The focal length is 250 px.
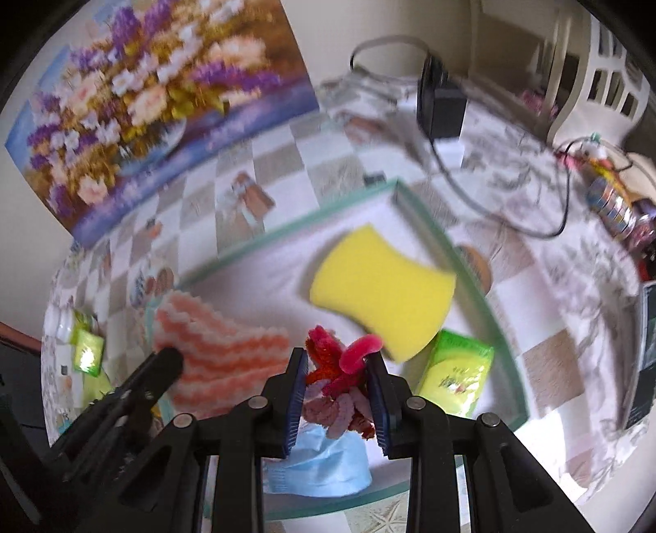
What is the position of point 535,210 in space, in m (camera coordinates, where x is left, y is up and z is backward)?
(-0.227, 0.088, -0.204)

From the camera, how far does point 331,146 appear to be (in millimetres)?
278

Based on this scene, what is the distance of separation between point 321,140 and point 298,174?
68 mm

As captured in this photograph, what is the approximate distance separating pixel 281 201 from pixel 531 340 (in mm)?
286

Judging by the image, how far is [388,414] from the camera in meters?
0.072

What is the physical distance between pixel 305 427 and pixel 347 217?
183mm

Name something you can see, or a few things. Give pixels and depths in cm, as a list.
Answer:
- tray (472, 283): 16.9 cm
- green tissue pack (455, 373): 15.2 cm
- blue face mask (324, 463): 14.1 cm
- yellow sponge (381, 287): 17.5 cm

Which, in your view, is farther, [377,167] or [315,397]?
[377,167]

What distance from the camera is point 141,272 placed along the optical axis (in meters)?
0.284

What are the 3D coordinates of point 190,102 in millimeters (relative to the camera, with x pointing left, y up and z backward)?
(213, 279, -253)

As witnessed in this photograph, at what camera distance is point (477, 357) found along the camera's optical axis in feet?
0.499

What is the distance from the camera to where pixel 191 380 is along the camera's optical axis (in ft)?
0.419

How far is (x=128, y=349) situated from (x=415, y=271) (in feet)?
1.168

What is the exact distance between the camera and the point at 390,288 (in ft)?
0.569

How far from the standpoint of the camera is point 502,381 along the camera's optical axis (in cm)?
15.4

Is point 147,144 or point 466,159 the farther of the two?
point 147,144

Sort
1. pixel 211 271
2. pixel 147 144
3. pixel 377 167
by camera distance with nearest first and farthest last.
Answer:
pixel 211 271 → pixel 377 167 → pixel 147 144

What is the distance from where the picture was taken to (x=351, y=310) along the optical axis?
179mm
